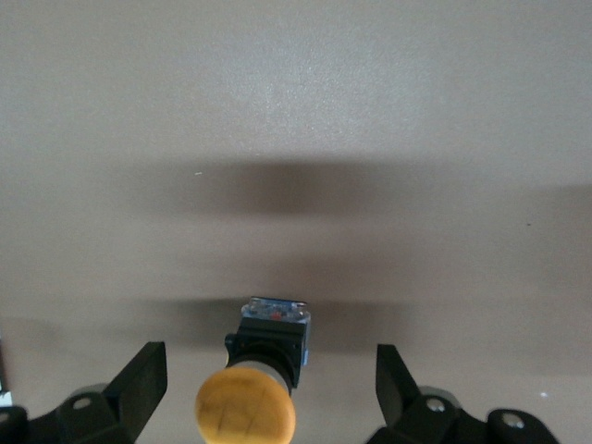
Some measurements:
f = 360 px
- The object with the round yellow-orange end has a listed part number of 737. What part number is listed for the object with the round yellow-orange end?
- 737
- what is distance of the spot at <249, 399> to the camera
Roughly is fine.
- 13 centimeters.
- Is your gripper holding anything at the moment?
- No, it doesn't appear to be
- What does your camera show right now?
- A black gripper's two fingers over a plain greyish surface, with an object between them that has a round yellow-orange end, a black body and a clear, bluish tip.
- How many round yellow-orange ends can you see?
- One
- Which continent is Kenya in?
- Africa
